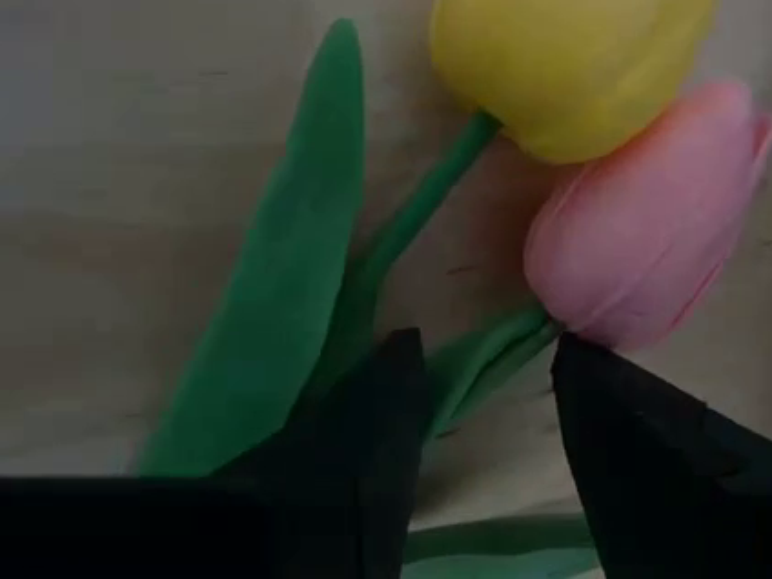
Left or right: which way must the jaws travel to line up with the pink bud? right
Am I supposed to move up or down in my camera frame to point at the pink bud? up
